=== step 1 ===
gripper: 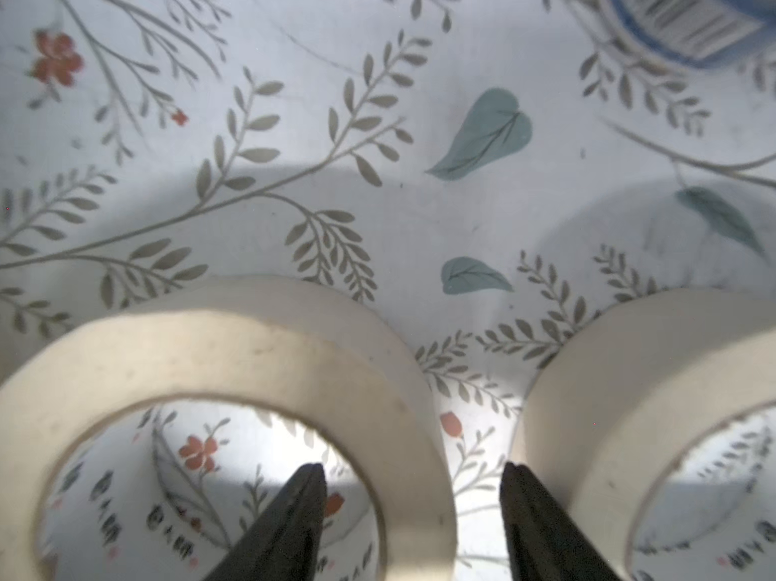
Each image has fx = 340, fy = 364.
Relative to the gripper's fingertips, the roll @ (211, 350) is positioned 4.2 centimeters to the left, 4.7 centimeters up and 0.7 centimeters back.
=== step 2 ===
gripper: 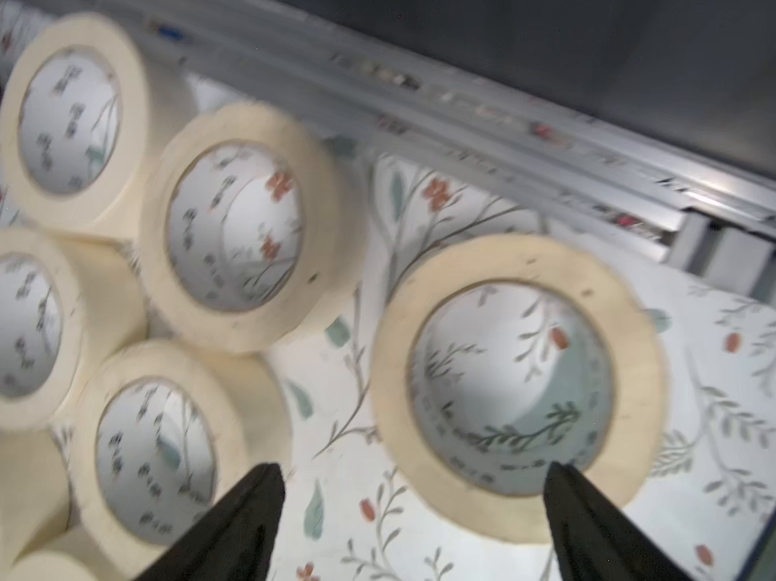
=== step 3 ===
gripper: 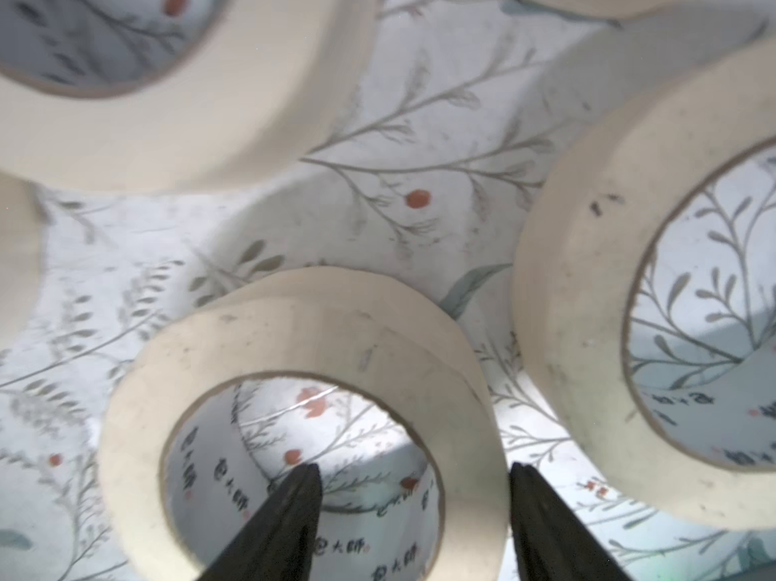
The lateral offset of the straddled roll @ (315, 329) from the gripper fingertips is 2.5 centimeters to the left.
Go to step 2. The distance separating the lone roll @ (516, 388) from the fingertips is 9.2 centimeters.
